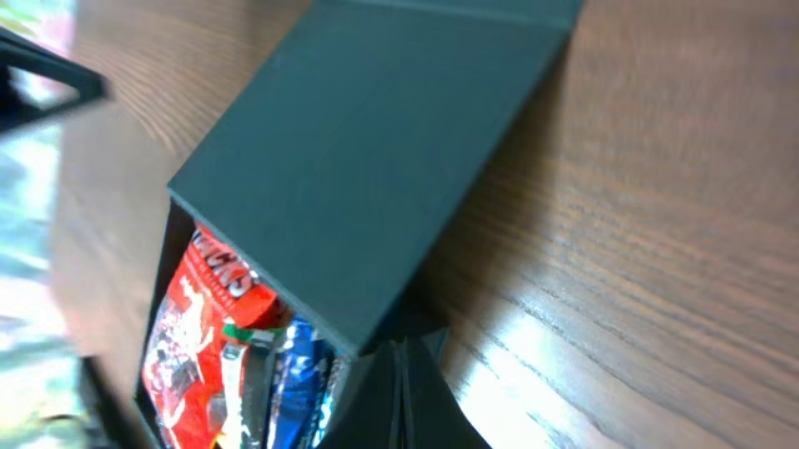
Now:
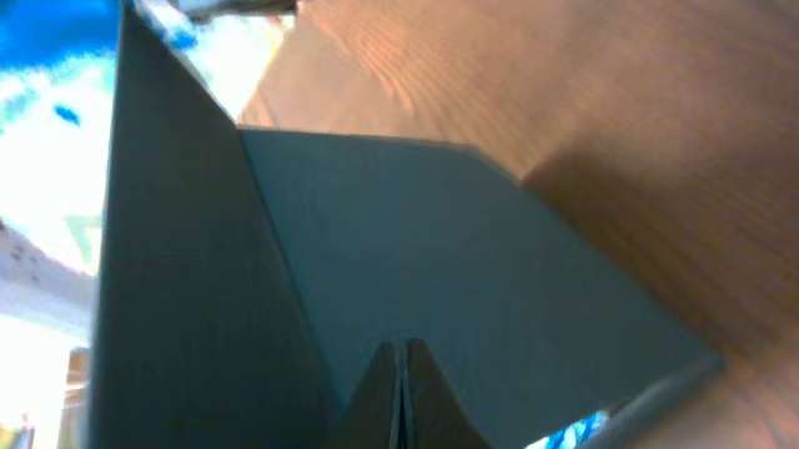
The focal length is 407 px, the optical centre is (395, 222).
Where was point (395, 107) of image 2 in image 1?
[161, 151]
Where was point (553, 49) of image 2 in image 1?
[254, 43]
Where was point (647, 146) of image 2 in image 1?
hidden
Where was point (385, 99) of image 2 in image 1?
[152, 145]
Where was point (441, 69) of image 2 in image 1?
[182, 97]
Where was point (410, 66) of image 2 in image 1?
[160, 103]
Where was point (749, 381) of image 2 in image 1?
[472, 334]
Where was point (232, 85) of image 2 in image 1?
[51, 172]
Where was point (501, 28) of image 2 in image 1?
[213, 36]
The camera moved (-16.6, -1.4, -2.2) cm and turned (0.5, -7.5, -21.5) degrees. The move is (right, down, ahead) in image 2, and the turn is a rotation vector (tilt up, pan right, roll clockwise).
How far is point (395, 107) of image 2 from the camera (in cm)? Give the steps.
Same point in image 1: (161, 151)
Lens distortion: small
Corrected for the turn = (161, 151) rotated by (-0.5, 7.5, 21.5) degrees = (265, 92)
Shift in x = 265 − 395 = -130 px
Pixels from centre = 265 − 395 = -130 px
Depth = (focal length × move right − pixels from centre × move ahead) / shift = (407 × (-16.6) − (-130) × (-2.2)) / (-130) = (-6756.2 − 286) / (-130) = -7042.2 / (-130) = 54.2 cm
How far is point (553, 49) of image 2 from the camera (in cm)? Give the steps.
Same point in image 1: (254, 43)
Lens distortion: small
Corrected for the turn = (254, 43) rotated by (-0.5, 7.5, 21.5) degrees = (382, 23)
Shift in x = 382 − 553 = -171 px
Pixels from centre = 382 − 395 = -13 px
Depth = (focal length × move right − pixels from centre × move ahead) / shift = (407 × (-16.6) − (-13) × (-2.2)) / (-171) = (-6756.2 − 28.6) / (-171) = -6784.8 / (-171) = 39.7 cm
